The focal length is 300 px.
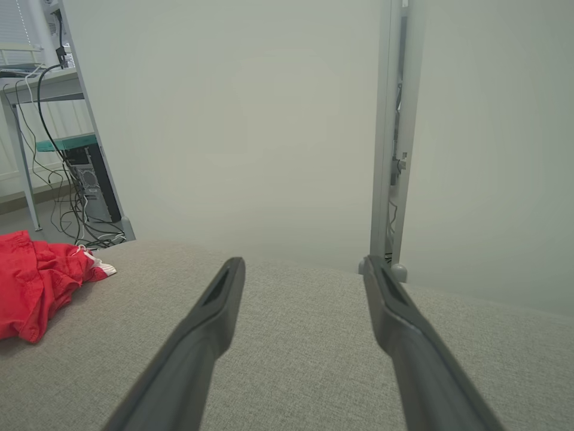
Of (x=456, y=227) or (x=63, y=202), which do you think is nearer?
(x=456, y=227)

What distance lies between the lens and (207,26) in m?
0.730

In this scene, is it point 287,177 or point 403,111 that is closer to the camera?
point 403,111

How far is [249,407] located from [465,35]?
0.627 metres

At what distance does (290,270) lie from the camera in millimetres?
480

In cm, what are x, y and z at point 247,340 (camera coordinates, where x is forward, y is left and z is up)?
(31.3, 4.3, -13.5)

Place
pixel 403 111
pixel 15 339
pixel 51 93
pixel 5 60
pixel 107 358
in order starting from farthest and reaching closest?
pixel 5 60 → pixel 51 93 → pixel 403 111 → pixel 15 339 → pixel 107 358

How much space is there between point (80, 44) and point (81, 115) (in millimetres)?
2128

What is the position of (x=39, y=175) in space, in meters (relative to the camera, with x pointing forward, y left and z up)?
(2.677, 2.174, 0.353)

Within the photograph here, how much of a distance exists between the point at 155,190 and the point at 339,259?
0.679 meters

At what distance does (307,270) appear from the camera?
1.579ft

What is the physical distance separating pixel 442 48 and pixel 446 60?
0.067 feet

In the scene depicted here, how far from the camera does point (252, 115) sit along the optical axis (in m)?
0.752

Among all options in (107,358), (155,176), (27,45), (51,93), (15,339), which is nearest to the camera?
(107,358)

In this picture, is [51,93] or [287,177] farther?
[51,93]

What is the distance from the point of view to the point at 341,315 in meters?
0.346

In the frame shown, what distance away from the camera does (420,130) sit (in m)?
0.582

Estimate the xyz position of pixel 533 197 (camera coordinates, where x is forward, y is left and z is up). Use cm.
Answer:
(51.6, -44.8, 3.3)

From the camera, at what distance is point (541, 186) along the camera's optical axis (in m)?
0.504

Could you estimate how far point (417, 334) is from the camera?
7.0 centimetres

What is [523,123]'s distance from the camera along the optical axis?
492 millimetres

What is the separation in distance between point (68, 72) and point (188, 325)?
1390 millimetres

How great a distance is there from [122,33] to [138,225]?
0.640m
